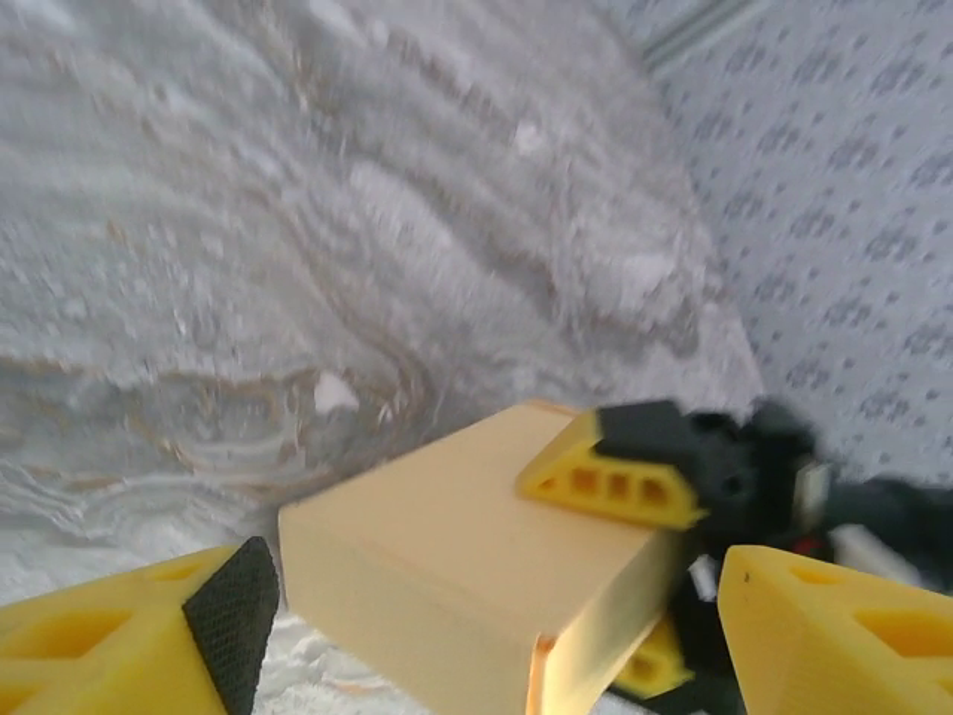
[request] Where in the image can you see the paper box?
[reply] <447, 574>
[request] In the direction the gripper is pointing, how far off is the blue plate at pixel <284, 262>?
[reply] I can't tell, because I don't see any blue plate.
